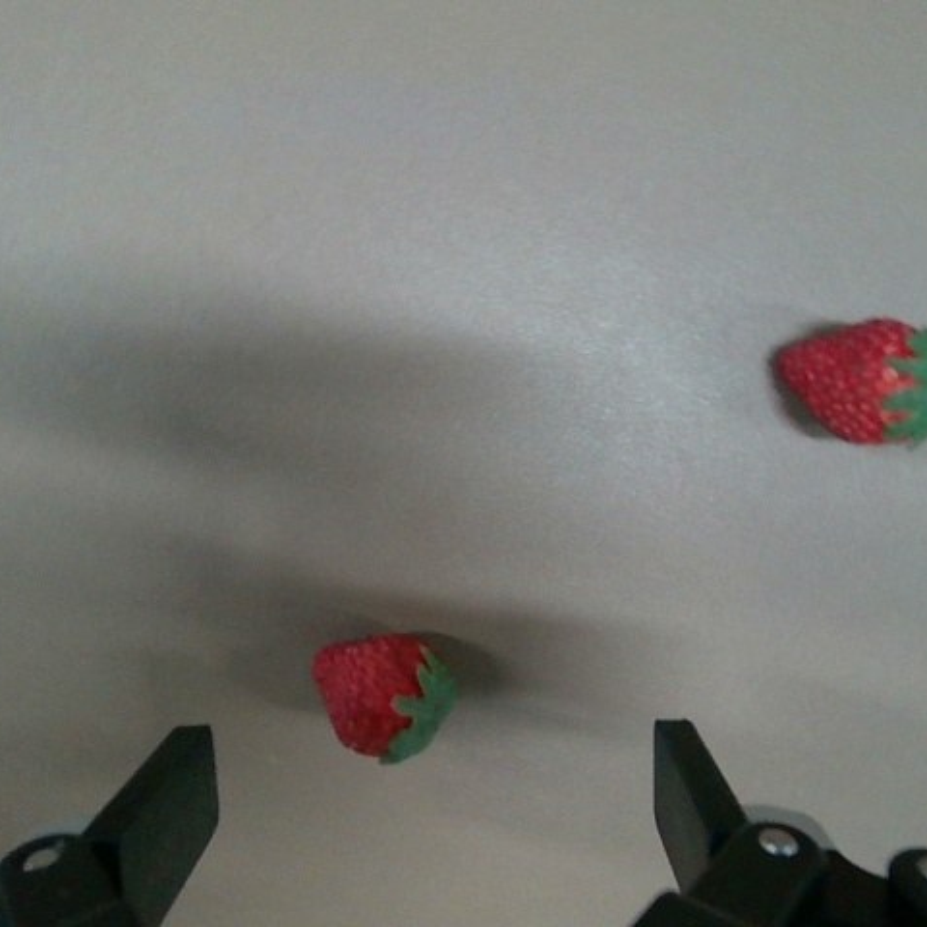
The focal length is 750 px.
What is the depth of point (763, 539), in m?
0.203
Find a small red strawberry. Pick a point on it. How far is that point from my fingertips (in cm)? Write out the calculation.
Where the fingertips would meet: at (436, 738), depth ≈ 16.4 cm
Small red strawberry: at (877, 377), depth ≈ 17.2 cm
Forward = object depth − fingertip depth = 17.2 − 16.4 = 0.8 cm
Right of the fingertips ≈ 10.1 cm
Down from the fingertips ≈ -8.0 cm
Straight-line distance = √(forward² + right² + down²) = √(0.8² + 10.1² + (-8.0)²) = 12.9 cm
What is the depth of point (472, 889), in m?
0.214
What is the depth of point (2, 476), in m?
0.190
